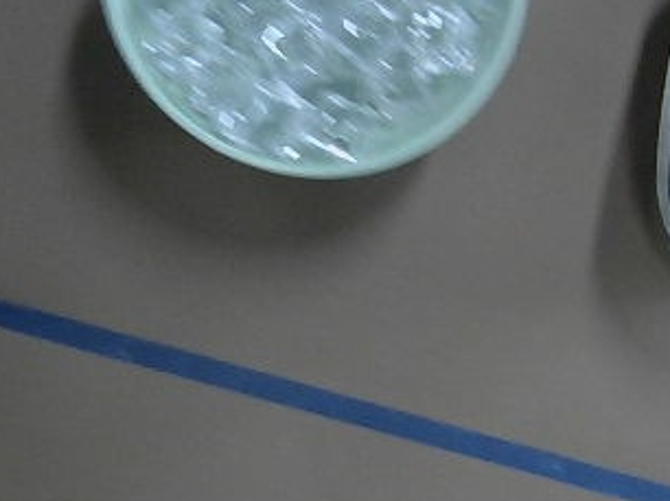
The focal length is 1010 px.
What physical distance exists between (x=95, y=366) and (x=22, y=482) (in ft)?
0.156

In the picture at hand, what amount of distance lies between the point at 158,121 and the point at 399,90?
0.091 metres

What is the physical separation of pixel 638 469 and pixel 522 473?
0.156 ft

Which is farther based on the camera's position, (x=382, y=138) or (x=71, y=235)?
(x=71, y=235)

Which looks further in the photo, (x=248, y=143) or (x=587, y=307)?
(x=587, y=307)

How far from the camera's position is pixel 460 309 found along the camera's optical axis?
38.4cm

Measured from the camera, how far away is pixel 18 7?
36.5 cm

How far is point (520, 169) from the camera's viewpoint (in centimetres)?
38.9

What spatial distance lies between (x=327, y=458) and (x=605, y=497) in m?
0.111

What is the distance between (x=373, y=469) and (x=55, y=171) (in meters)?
0.159

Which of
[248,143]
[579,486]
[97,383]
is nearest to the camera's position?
[248,143]

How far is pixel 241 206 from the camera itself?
14.73 inches

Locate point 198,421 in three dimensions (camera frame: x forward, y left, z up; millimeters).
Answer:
(370, 50, -62)

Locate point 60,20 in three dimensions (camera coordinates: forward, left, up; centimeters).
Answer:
(36.7, 9.8, 8.2)

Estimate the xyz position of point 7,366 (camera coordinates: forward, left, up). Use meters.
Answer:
(0.362, 0.115, -0.041)

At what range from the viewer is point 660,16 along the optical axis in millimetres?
399

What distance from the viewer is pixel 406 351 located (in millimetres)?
381

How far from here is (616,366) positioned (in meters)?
0.393

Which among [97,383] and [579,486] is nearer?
[97,383]

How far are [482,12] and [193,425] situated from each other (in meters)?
0.179

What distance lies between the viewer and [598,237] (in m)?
0.393

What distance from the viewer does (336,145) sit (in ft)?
1.105

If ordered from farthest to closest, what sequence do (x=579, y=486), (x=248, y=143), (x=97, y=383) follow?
(x=579, y=486) → (x=97, y=383) → (x=248, y=143)
